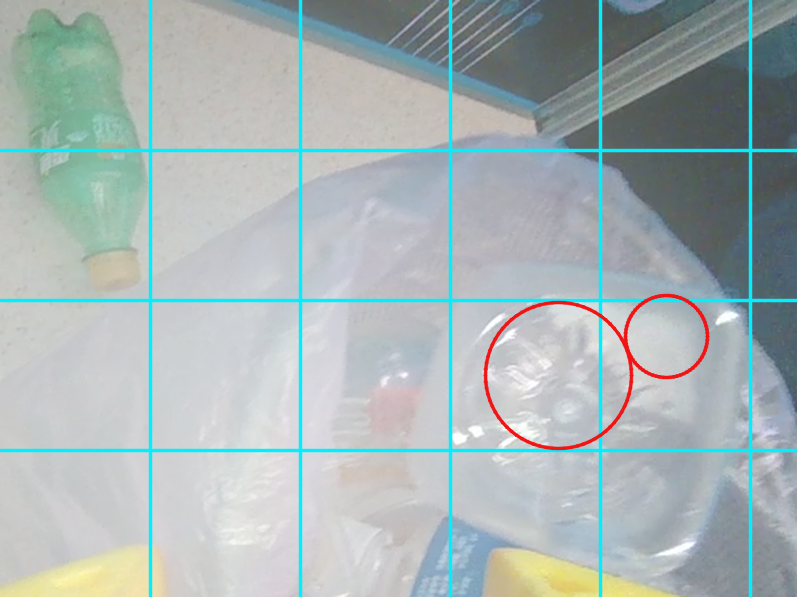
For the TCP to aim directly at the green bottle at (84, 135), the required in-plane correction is 133mm to the left and 14mm up.
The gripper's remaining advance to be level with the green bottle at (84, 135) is 297mm.
